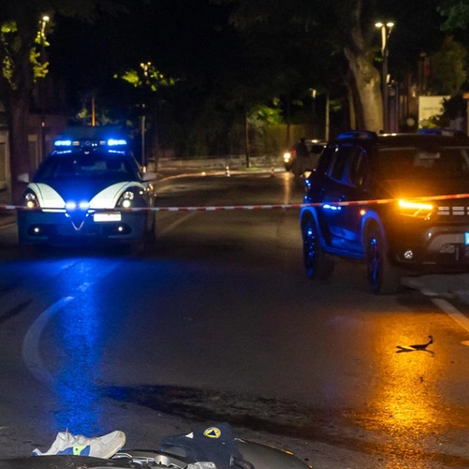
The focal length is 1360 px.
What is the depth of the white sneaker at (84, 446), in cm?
541.8
